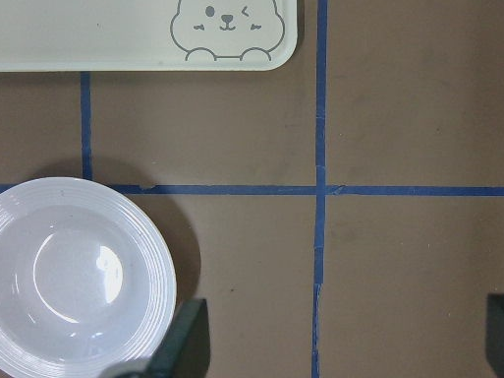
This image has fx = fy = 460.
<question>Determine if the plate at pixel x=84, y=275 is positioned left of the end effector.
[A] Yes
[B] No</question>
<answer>[A]</answer>
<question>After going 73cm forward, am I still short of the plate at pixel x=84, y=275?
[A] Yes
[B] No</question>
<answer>[B]</answer>
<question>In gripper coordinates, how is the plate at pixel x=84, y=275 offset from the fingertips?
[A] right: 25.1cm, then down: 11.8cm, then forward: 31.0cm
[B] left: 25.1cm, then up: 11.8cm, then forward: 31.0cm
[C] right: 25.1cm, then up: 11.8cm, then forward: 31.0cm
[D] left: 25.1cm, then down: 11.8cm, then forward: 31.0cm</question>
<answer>[D]</answer>
